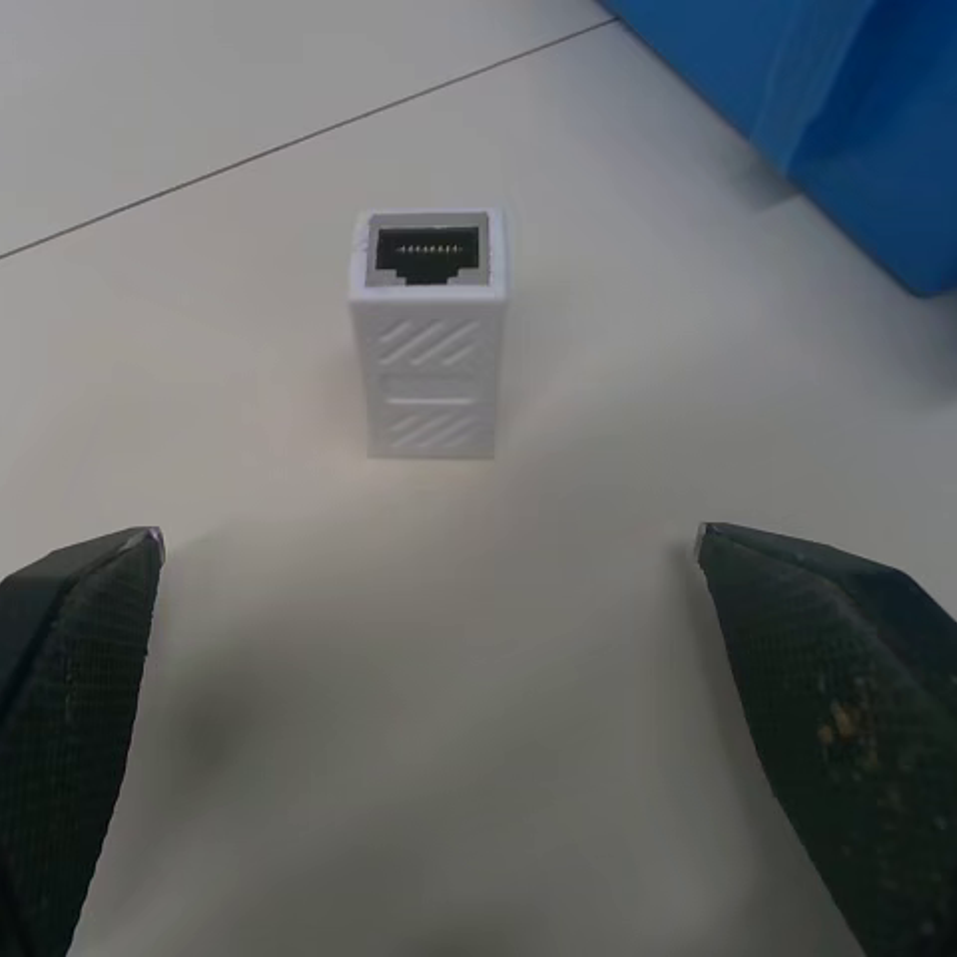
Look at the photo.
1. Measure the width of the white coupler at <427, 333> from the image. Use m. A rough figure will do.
around 0.02 m
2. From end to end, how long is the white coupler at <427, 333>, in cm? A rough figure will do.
around 4 cm
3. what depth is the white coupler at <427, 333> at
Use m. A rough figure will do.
around 0.11 m
